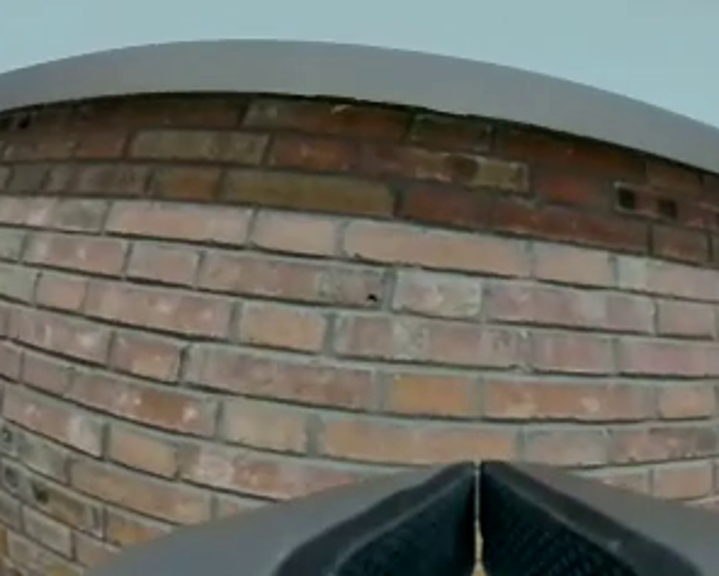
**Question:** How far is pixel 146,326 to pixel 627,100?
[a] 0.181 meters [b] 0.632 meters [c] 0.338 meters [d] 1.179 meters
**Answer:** b

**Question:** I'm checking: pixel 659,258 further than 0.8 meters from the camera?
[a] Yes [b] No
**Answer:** b

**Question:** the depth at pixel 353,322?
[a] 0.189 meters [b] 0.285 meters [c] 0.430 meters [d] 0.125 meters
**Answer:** c

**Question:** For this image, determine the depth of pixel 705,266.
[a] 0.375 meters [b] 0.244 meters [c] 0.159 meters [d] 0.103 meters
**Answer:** a

